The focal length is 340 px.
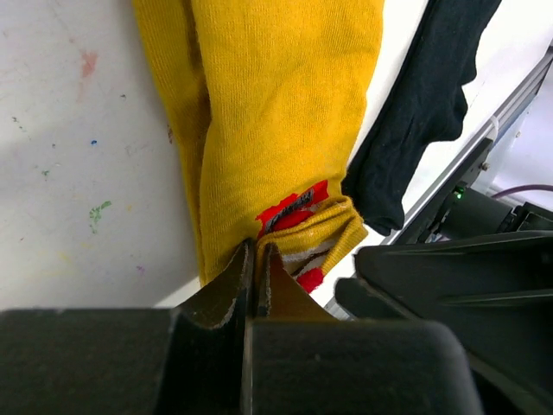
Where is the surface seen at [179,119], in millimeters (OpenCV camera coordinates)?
(-27, -25, 94)

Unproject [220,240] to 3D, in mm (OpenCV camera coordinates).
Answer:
(-20, 11, 123)

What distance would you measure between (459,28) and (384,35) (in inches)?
2.60

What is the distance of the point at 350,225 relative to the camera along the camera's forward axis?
0.152m

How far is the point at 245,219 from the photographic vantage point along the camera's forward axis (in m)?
0.124

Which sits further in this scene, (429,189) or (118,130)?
(429,189)

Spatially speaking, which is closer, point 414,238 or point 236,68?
point 236,68

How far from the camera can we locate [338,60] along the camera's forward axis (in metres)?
0.116

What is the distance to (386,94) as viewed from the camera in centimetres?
18.0

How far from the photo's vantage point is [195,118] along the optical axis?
95 mm

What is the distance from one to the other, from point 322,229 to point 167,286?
0.068 metres

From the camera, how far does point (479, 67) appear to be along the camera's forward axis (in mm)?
268

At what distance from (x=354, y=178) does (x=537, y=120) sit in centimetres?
53.3

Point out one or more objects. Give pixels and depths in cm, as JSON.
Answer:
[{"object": "black sock", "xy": [423, 112], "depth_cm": 20.5}]

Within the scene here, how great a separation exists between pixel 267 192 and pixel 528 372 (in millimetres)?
111

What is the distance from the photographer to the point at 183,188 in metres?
0.113

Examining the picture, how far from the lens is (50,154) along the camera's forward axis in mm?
78

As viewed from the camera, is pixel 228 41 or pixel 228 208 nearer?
pixel 228 41
